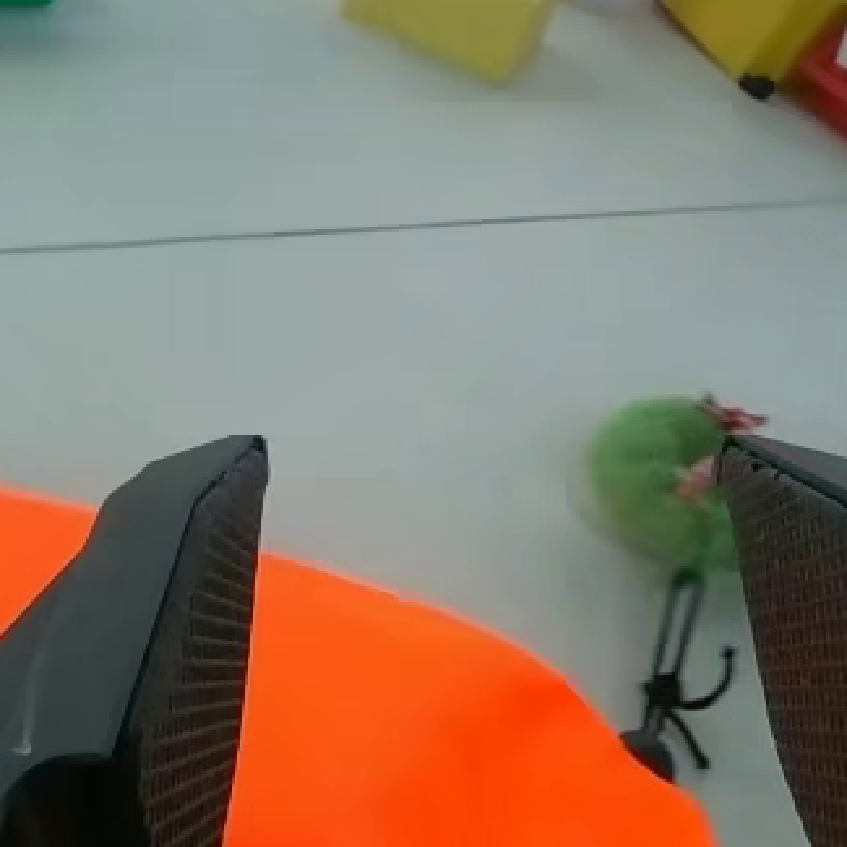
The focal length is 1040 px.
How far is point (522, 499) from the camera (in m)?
0.30
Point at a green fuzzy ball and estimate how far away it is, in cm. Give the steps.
Position in the image: (655, 439)
Edge pixels: (650, 399), (666, 565)
Size in pixels = √((666 - 650)² + (565 - 399)²) = 167 px
True size ≈ 5.2 cm
Depth = focal length · true size / size in pixels = 1040 · 5.2 / 167 = 32.4 cm
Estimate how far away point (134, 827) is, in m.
0.06
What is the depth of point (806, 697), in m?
0.08
